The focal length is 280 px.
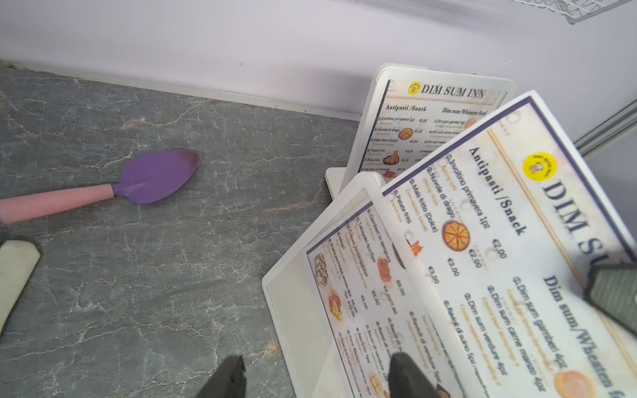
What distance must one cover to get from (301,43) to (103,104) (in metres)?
0.318

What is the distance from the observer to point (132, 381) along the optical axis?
27.3 centimetres

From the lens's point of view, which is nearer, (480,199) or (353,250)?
(480,199)

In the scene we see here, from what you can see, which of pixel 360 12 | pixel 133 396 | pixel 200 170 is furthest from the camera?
pixel 360 12

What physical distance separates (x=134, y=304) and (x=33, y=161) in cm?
22.9

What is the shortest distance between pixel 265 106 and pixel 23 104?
344 millimetres

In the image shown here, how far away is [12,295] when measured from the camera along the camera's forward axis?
27.7 cm

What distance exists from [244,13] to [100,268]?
374 mm

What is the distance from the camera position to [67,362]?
26.7cm

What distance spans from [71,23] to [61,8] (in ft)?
0.058

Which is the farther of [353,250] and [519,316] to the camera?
[353,250]

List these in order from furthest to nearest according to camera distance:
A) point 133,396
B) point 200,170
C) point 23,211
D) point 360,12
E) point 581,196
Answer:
point 360,12
point 200,170
point 23,211
point 133,396
point 581,196

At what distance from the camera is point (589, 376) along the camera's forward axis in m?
0.122

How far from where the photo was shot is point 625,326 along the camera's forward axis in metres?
0.115

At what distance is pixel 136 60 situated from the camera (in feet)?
1.501

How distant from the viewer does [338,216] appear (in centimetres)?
22.6

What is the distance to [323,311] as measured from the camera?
25.4 cm

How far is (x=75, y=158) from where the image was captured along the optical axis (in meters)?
0.371

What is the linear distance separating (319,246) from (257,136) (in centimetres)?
27.9

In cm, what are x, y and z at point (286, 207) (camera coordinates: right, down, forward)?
(-4.9, 1.3, 41.7)

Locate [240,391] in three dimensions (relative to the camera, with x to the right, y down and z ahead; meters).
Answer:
(-0.026, 0.060, 0.090)

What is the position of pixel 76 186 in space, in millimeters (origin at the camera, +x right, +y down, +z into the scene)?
(-311, -15, 352)
